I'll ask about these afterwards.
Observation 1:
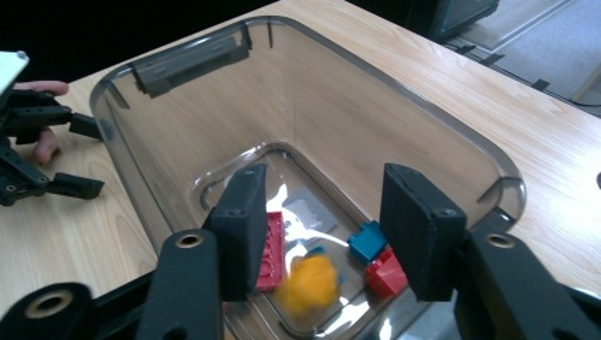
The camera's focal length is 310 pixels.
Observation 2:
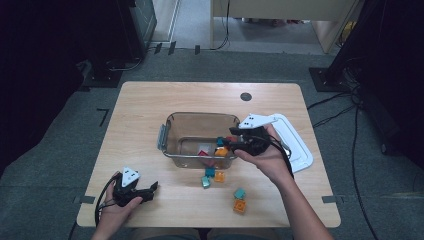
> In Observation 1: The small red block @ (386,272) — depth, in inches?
Approximately 8.4 inches.
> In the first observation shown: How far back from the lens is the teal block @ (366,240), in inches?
Approximately 9.7 inches.
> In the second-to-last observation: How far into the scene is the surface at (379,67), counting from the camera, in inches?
Approximately 16.7 inches.
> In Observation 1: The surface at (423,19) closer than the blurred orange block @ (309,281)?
Nope.
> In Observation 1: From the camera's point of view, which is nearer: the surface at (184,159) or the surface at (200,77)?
The surface at (200,77).
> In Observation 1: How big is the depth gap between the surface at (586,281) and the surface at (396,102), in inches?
Approximately 1.6 inches.
